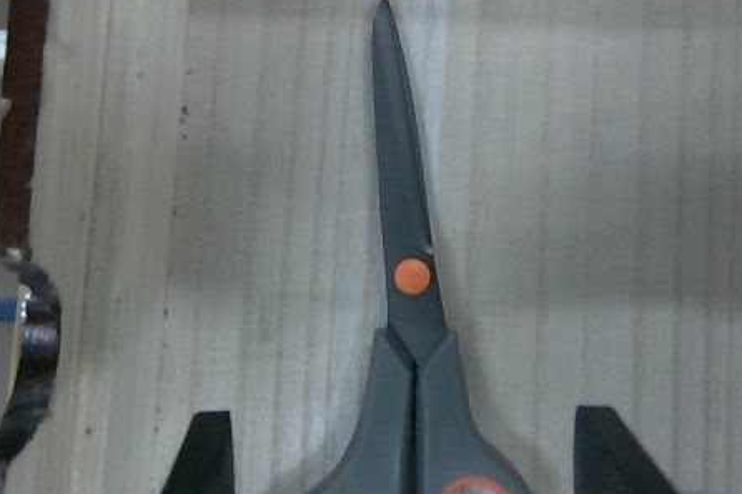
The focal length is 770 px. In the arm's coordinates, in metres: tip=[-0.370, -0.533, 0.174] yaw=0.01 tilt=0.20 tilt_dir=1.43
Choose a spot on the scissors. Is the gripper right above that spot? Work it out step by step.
Scissors: pixel (420, 449)
Going straight down, the gripper lands at: (382, 402)
Error right in the image ~ 0.010 m
Error up in the image ~ -0.013 m
Image right, in the arm's axes = (cos(yaw), sin(yaw)) = (cos(0.01), sin(0.01)) = (1.000, 0.010)
Image up, in the arm's axes = (-sin(yaw), cos(yaw)) = (-0.010, 1.000)
Move = error right * image right + error up * image up = 0.010 * (1.000, 0.010) + (-0.013) * (-0.010, 1.000) = (0.010, -0.013) m
Goal = tip + move = (-0.370, -0.533) + (0.010, -0.013) = (-0.360, -0.546) m
Length of the move = sqrt(0.010**2 + (-0.013)**2) = 0.016 m
Lined up (within 0.02 m)? 0.016 < 0.02, so yes
